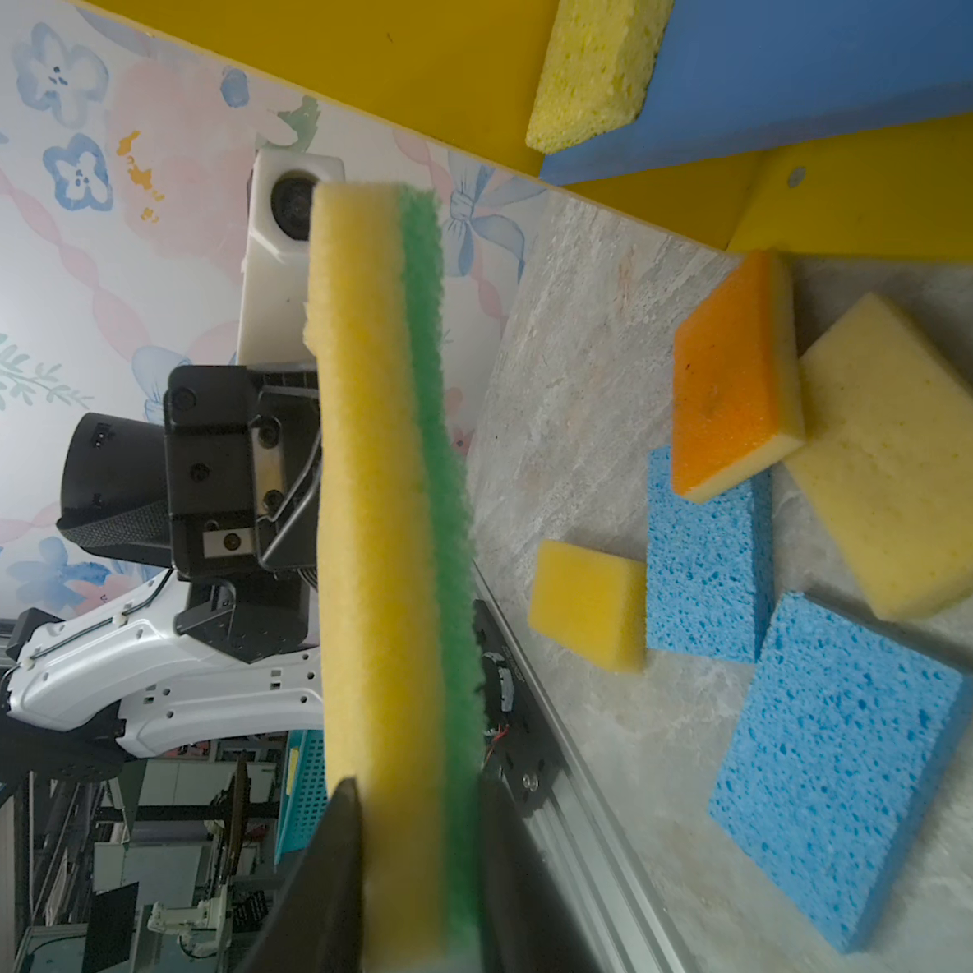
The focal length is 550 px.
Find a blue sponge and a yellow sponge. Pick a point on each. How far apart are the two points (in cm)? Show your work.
Blue sponge: at (860, 710), depth ≈ 22.9 cm
Yellow sponge: at (586, 611), depth ≈ 38.9 cm
Difference across the image ≈ 6.7 cm
Depth difference = 38.9 − 22.9 = 16.0 cm
Straight-line distance = √(difference across the image² + depth difference²) = √(6.7² + 16.0²) = 17.3 cm
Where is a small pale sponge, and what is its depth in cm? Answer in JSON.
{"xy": [942, 504], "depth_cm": 20.8}
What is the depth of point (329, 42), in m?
0.25
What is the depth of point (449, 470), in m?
0.09
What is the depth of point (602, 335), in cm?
46.2
